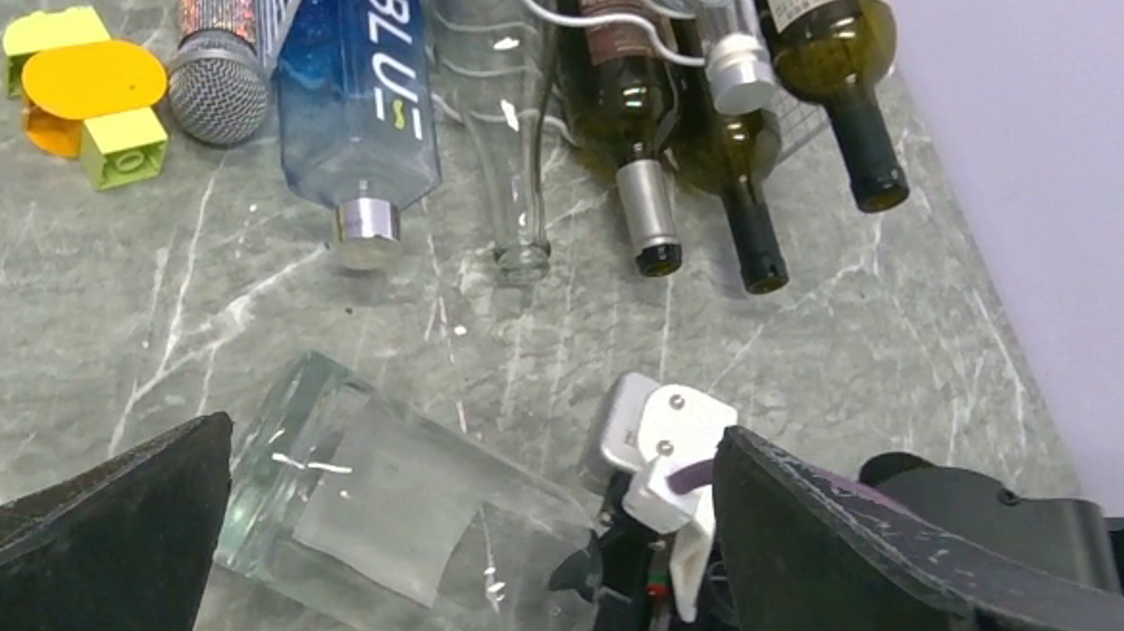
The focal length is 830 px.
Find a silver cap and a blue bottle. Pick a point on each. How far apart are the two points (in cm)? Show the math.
Silver cap: at (366, 218), depth ≈ 39.6 cm
Blue bottle: at (355, 104), depth ≈ 39.0 cm
Offset in the image plane ≈ 5.3 cm
Depth offset = 39.6 - 39.0 = 0.6 cm
Distance = √(offset in the image plane² + depth offset²) = √(5.3² + 0.6²) = 5.3 cm
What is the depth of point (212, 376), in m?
0.388
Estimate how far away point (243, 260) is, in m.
0.419
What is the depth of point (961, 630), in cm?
7.3
